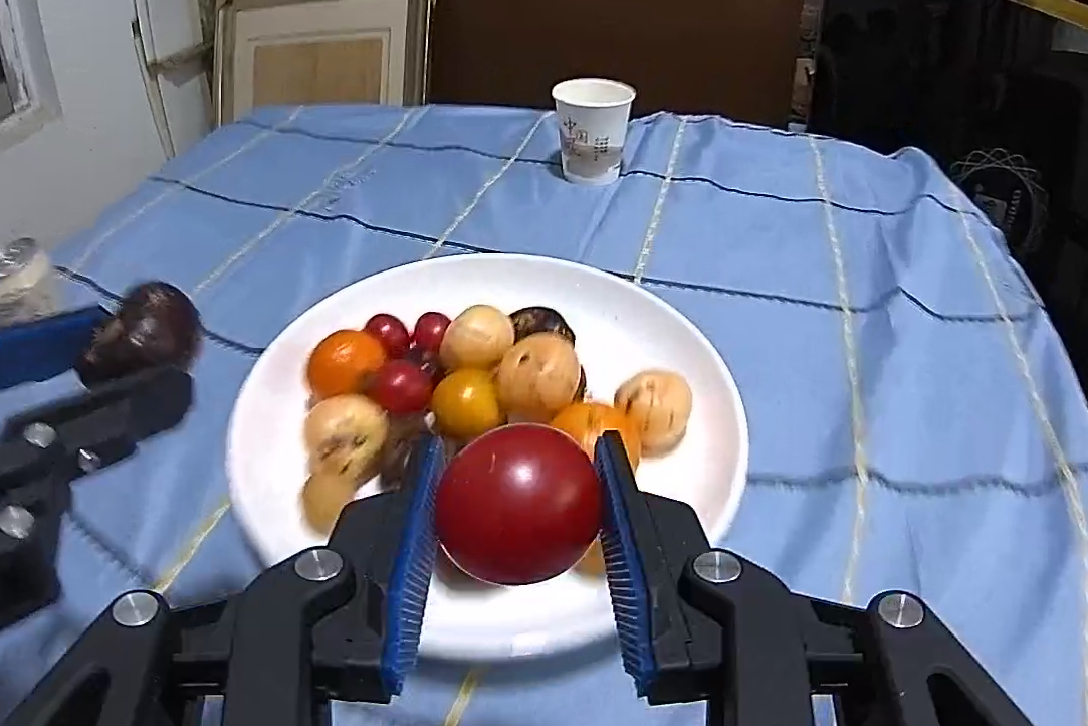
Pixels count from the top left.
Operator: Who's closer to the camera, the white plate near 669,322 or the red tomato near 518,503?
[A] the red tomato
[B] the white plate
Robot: A
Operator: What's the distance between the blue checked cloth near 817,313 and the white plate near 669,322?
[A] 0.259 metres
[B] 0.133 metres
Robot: B
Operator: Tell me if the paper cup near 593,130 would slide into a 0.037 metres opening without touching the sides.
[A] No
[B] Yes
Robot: A
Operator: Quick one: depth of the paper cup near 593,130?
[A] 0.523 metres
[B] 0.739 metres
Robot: A
